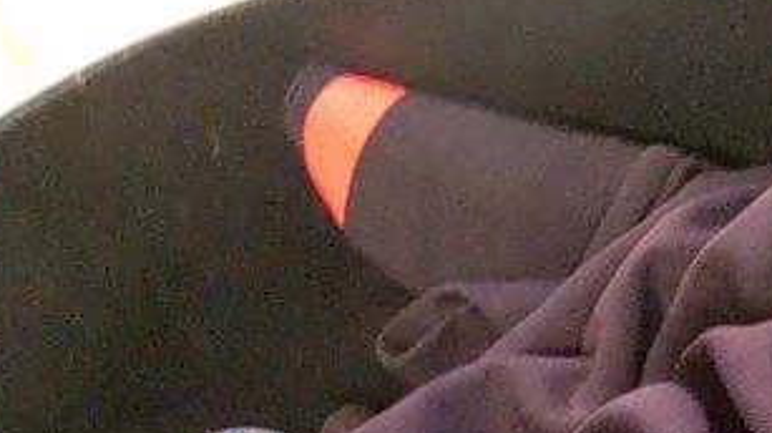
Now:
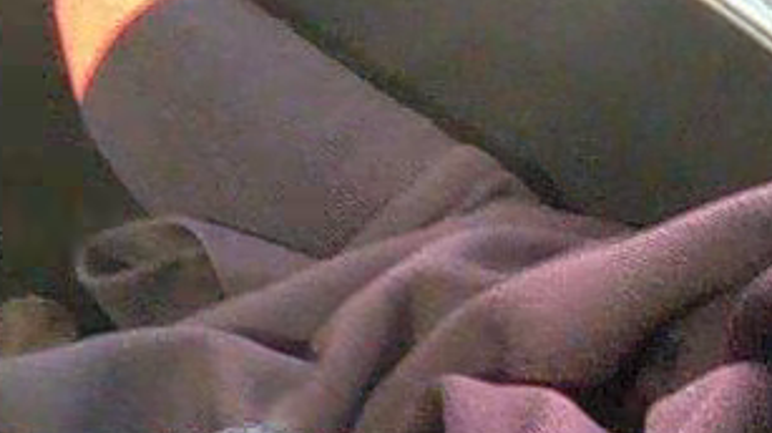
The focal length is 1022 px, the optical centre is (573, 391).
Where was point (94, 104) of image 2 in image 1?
[353, 225]
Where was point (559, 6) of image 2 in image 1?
[689, 0]
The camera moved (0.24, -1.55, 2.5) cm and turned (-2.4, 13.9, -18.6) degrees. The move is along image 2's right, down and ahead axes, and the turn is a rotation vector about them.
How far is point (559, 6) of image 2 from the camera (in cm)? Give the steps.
In image 1: (689, 0)
Lens distortion: small
With the camera's turn undone = (689, 0) rotated by (2.4, -13.9, 18.6) degrees = (571, -26)
Shift in y = -26 − 6 = -32 px
Pixels from centre = -26 − 391 = -417 px
Depth = (focal length × move down − pixels from centre × move ahead) ÷ shift = (1022 × (-1.55) − (-417) × 2.5) ÷ (-32) = (-1584.1 − (-1042.5)) ÷ (-32) = -541.6 ÷ (-32) = 16.9 cm
